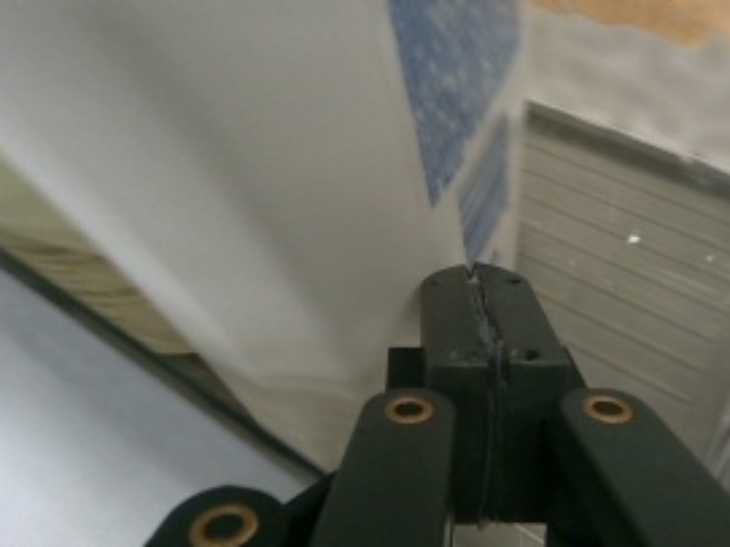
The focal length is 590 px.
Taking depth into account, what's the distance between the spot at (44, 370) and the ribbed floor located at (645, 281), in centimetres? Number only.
18.6
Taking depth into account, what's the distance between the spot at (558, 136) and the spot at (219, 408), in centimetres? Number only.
14.2
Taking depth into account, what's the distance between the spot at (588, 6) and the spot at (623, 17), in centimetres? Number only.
1.1
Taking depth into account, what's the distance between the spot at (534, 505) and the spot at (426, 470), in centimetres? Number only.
2.6
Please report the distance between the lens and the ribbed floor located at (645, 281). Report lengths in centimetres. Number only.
16.7
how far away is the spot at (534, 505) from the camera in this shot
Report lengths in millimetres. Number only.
77
